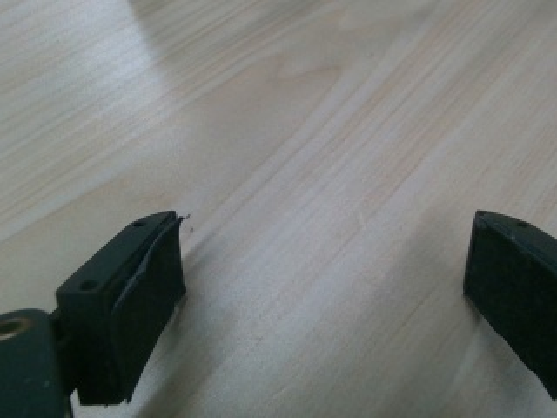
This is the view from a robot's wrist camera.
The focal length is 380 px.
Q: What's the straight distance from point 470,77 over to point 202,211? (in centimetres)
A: 11.3 centimetres
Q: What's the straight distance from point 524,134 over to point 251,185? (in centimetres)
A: 9.6 centimetres
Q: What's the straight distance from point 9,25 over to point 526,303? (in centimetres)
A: 20.8 centimetres
